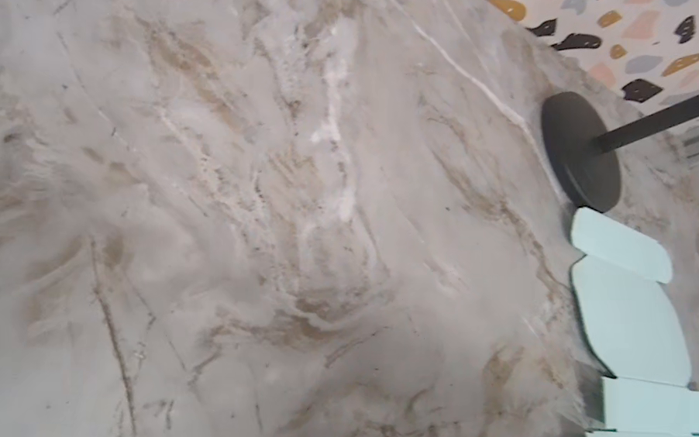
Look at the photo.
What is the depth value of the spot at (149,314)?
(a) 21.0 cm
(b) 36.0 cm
a
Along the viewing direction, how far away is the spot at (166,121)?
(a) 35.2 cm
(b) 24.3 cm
b
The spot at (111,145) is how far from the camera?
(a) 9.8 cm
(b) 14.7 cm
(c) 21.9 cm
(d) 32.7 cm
c
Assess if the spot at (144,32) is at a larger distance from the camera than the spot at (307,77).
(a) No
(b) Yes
a
